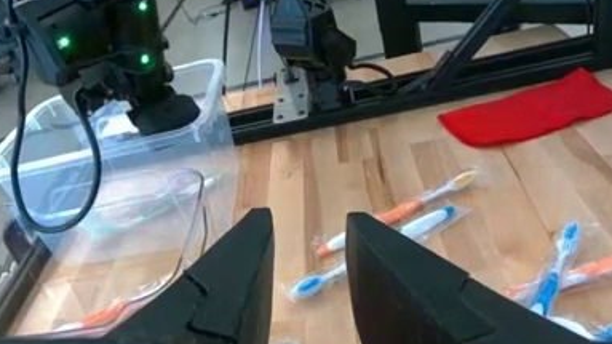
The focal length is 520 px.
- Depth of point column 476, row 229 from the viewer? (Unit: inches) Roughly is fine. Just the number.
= 20
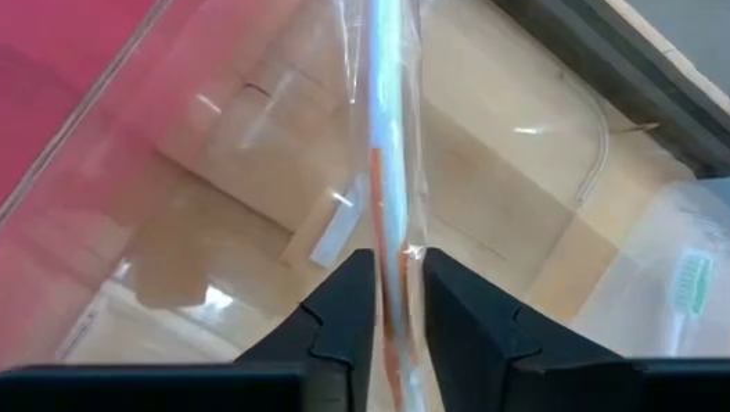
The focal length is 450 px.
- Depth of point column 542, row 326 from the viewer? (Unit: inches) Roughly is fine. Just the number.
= 3
